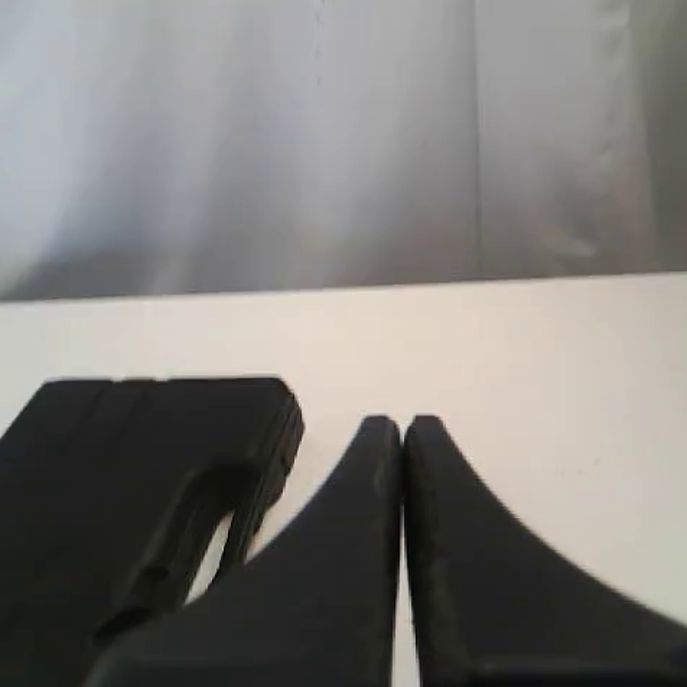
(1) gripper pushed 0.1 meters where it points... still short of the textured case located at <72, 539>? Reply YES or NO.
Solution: YES
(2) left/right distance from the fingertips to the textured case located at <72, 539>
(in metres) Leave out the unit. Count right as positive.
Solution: -0.197
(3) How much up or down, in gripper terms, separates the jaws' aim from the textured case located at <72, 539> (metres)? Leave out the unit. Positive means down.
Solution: 0.216
